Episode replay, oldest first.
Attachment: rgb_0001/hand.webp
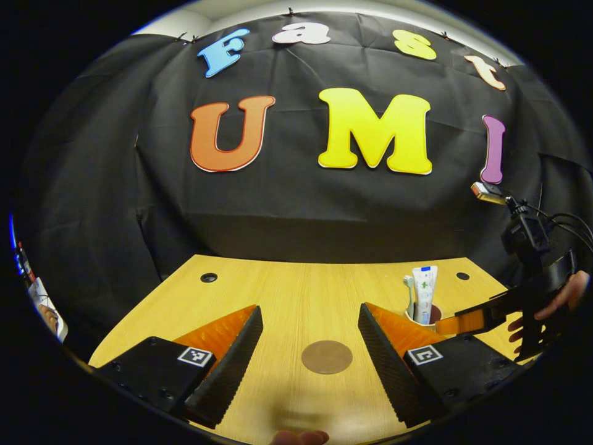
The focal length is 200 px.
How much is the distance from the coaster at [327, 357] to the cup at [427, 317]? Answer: 198 millimetres
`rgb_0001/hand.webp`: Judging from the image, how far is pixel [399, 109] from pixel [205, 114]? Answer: 601 millimetres
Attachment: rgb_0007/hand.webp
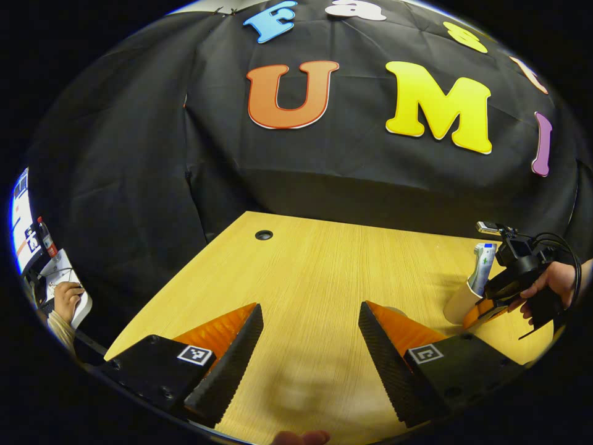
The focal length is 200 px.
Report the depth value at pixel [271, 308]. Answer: 317 millimetres
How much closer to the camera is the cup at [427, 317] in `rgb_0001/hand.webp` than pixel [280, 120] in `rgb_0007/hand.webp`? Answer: 248 millimetres
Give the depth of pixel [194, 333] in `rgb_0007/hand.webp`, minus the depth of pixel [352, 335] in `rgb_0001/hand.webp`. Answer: -221 millimetres
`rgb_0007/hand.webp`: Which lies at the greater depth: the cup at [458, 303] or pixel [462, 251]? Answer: Pixel [462, 251]
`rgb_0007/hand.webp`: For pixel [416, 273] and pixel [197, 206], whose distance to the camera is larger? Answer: Pixel [197, 206]
